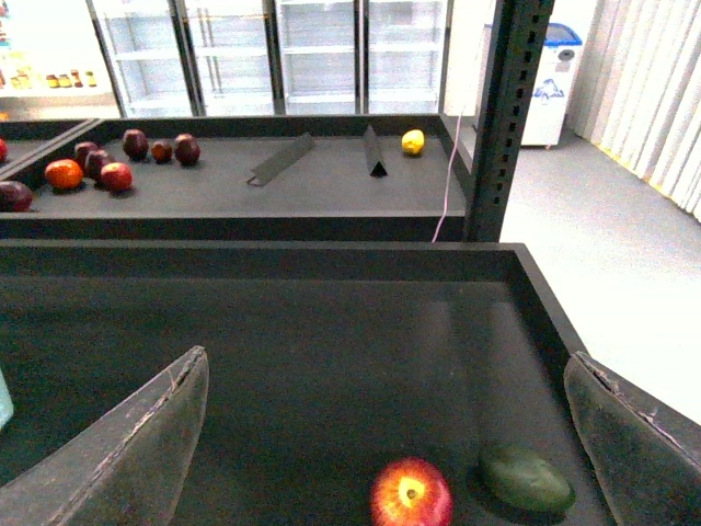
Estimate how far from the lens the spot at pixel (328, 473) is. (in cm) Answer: 49.5 cm from the camera.
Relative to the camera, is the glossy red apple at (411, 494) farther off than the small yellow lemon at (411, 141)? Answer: nope
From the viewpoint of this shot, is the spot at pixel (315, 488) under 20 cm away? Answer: nope
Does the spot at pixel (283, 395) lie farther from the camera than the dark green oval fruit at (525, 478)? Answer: yep
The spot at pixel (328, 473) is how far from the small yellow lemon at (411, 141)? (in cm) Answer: Close to 105.7 cm.
